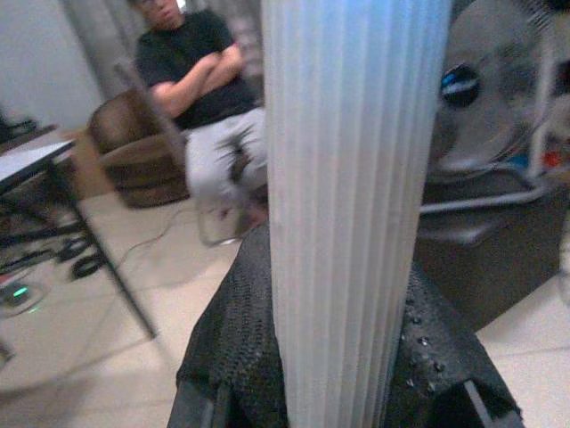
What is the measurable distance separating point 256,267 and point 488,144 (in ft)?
3.191

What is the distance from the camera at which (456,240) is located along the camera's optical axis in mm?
841

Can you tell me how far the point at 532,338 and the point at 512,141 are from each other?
1.607ft

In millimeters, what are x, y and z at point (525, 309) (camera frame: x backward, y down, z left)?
(-962, 265, -638)

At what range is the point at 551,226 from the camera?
3.088 ft

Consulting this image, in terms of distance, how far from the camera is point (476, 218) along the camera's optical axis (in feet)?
2.868

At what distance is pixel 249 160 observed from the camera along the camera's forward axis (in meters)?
1.399

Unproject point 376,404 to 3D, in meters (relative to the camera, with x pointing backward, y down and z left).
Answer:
(-0.061, 0.033, -0.015)

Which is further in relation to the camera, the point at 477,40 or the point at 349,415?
the point at 477,40

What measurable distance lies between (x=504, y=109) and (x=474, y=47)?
0.164 m

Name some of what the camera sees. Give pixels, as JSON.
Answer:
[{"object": "person", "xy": [199, 97]}]

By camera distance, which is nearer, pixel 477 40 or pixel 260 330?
pixel 260 330

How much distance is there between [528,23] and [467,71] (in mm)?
189

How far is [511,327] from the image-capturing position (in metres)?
0.924

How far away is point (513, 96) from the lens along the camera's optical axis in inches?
33.35

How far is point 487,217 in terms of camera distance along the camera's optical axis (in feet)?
2.853

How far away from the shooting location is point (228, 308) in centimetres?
6.3
